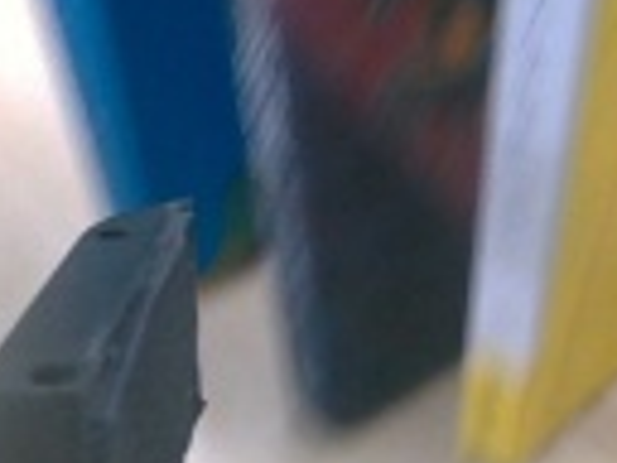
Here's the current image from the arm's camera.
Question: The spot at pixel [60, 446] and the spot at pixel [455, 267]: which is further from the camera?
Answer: Looks like the spot at pixel [455, 267].

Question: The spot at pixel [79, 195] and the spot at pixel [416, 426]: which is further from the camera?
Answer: Looks like the spot at pixel [79, 195].

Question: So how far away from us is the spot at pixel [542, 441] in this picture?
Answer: That's 24.0 cm.

